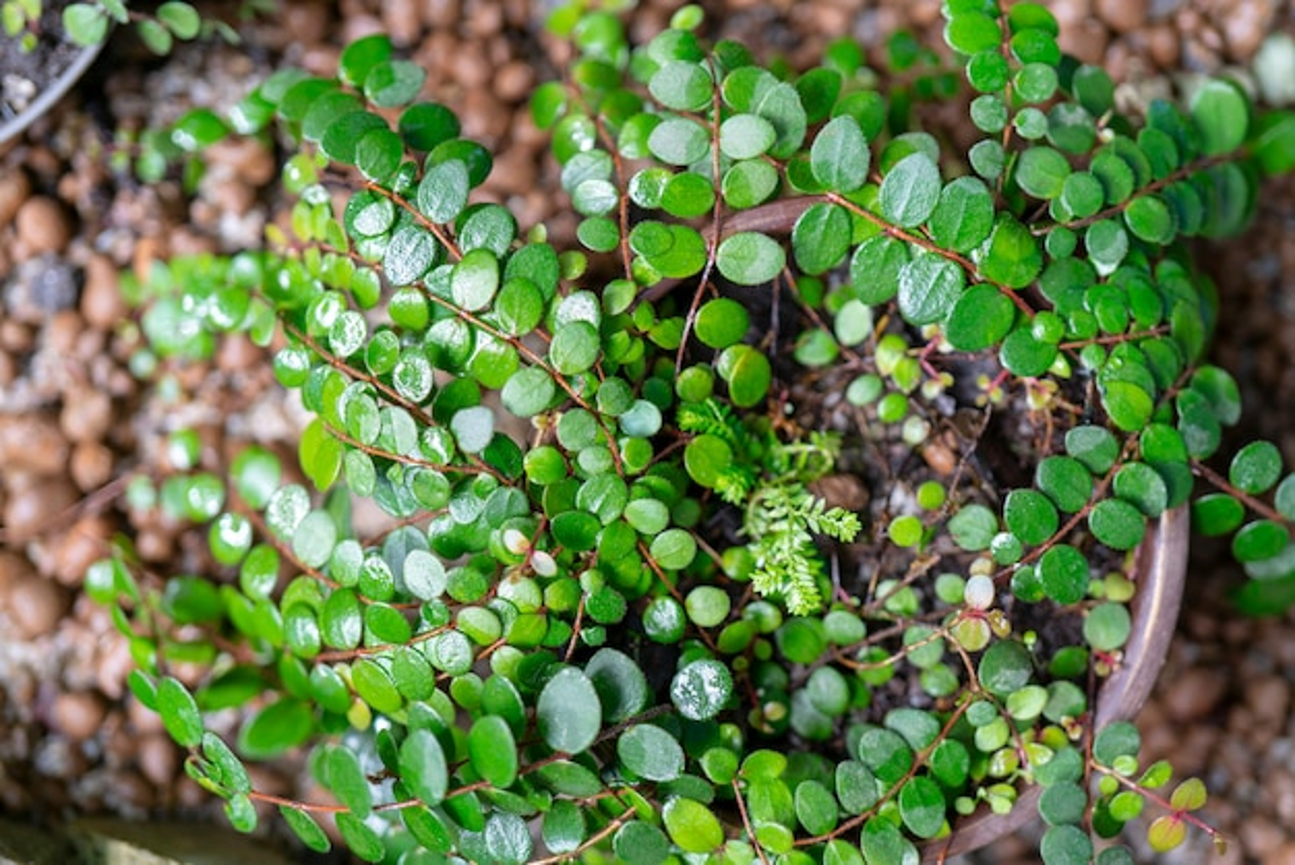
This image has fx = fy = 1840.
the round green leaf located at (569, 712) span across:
1.4cm
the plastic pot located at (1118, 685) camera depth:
45.4cm
